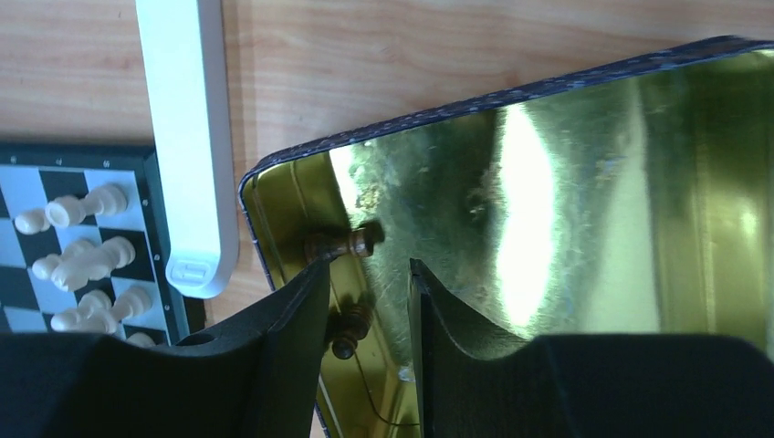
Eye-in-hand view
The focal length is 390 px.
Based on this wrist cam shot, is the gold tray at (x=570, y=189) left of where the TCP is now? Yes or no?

no

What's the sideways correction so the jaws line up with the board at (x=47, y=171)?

179 mm to the left

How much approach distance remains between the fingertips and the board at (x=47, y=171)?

74 mm

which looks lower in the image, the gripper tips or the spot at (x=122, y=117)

the gripper tips

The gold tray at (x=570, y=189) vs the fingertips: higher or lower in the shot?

higher

